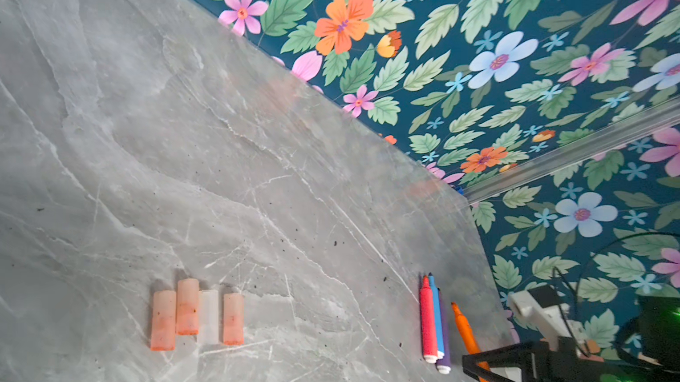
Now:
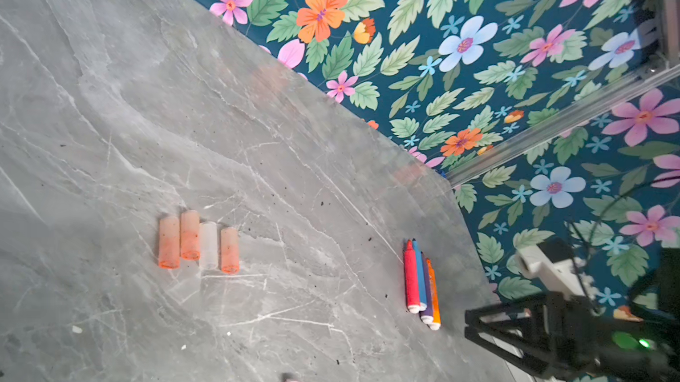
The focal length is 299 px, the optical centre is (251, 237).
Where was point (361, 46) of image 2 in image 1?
[384, 60]
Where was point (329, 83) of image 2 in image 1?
[346, 97]
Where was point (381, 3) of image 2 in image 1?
[410, 15]
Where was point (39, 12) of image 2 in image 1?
[18, 39]
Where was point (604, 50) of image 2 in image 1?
[653, 71]
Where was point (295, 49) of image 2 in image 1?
[312, 61]
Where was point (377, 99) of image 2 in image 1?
[397, 115]
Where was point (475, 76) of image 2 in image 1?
[506, 94]
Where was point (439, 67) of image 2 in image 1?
[467, 84]
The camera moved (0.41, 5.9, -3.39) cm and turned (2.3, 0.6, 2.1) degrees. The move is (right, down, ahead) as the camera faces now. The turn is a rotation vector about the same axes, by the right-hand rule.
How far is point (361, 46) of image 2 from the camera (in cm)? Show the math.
Same point in image 1: (384, 60)
Lens distortion: small, but non-square pixels can throw off triangulation
Depth by eye: about 50.3 cm
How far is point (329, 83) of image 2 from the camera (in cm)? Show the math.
Same point in image 1: (346, 97)
Lens distortion: small, but non-square pixels can throw off triangulation
Depth by eye: about 55.7 cm
